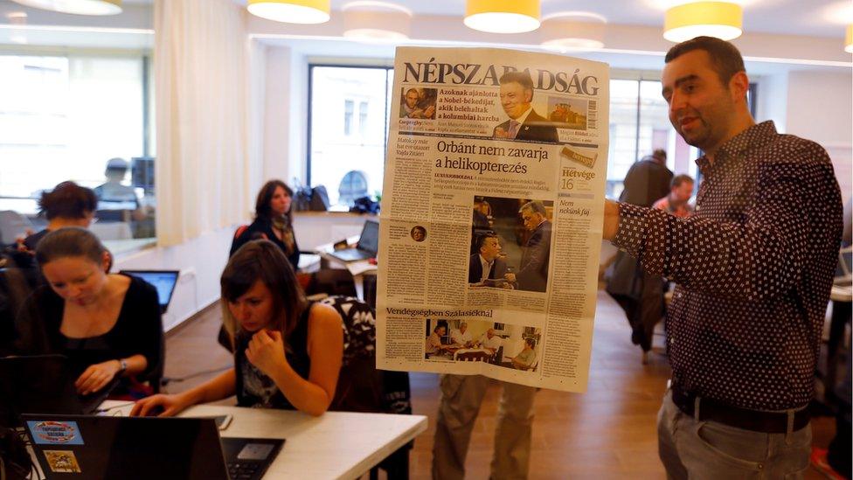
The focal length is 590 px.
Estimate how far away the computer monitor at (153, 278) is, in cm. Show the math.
Opposite edges: (121, 272), (180, 272)
Physical span ≈ 31.8 cm
Span in the image = 180 - 121 = 59 px
Distance = focal length × physical span / span in the image = 590 × 31.8 / 59 = 318.0 cm
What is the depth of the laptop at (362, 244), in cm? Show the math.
Opposite edges: (334, 244), (378, 244)
Physical span ≈ 30.5 cm
Span in the image = 378 - 334 = 44 px
Distance = focal length × physical span / span in the image = 590 × 30.5 / 44 = 409.0 cm
